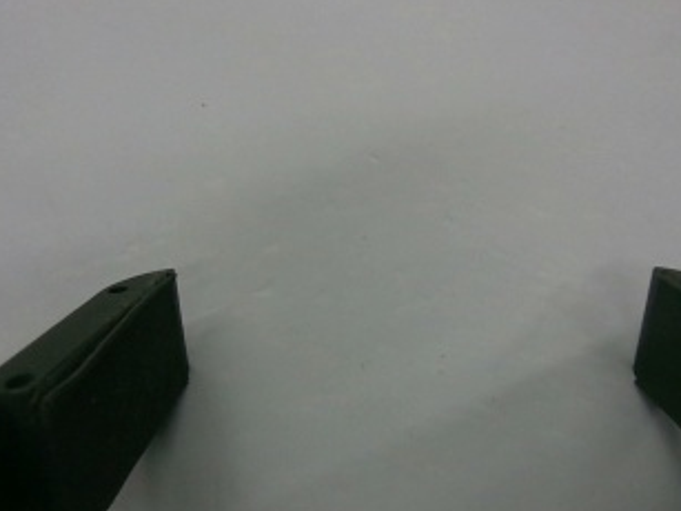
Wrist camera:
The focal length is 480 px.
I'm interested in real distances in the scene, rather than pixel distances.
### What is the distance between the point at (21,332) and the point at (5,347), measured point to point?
That's roughly 0.4 centimeters.

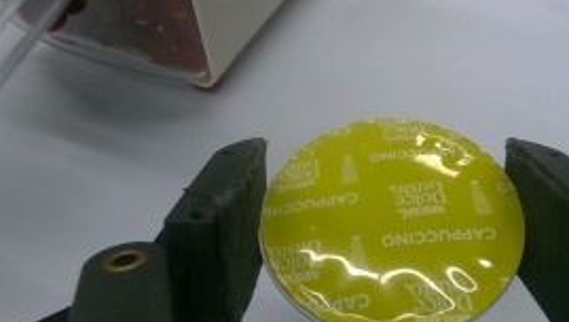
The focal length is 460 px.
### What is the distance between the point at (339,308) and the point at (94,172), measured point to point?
That's roughly 16.3 centimeters.

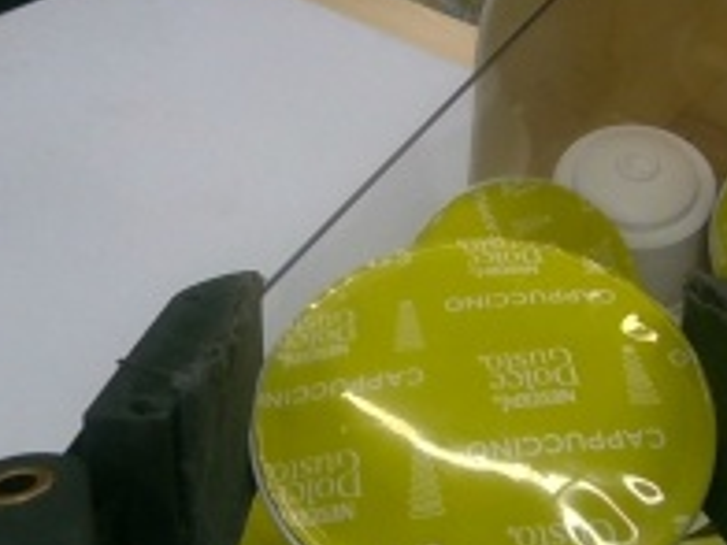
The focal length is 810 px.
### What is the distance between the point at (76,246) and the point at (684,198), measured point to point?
That's roughly 26.8 centimeters.

